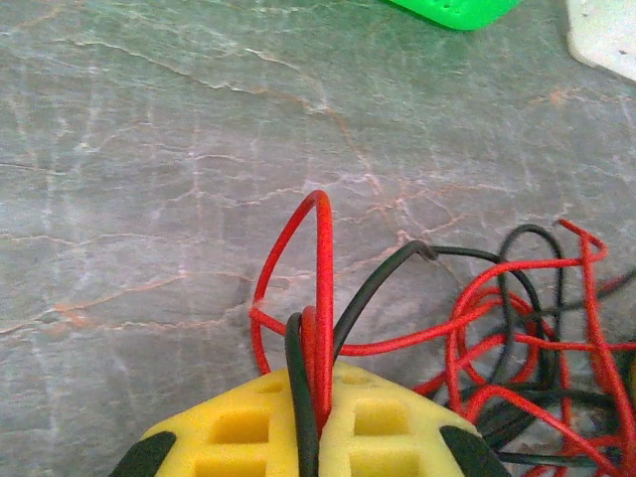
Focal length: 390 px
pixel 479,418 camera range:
5.8 in
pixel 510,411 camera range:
5.8 in
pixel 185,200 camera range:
5.4 in
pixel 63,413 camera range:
4.3 in
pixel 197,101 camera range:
5.9 in
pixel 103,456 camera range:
4.3 in
